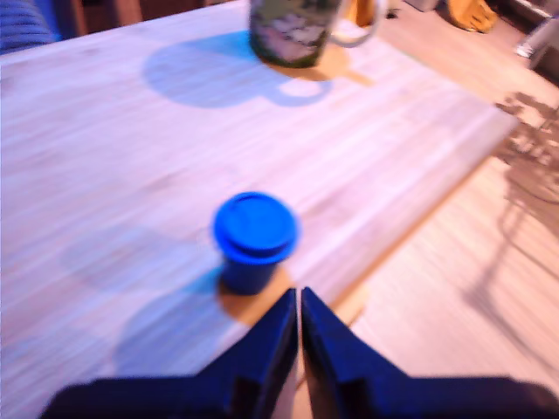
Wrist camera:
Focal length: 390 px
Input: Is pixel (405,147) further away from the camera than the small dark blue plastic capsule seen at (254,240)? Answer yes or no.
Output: Yes
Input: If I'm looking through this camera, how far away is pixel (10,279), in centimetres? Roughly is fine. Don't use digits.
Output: Seventeen centimetres
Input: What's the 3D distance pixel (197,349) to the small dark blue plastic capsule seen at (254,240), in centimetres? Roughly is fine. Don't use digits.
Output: Five centimetres
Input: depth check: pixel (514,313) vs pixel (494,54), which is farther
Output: Pixel (494,54)
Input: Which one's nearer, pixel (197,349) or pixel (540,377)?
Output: Pixel (197,349)
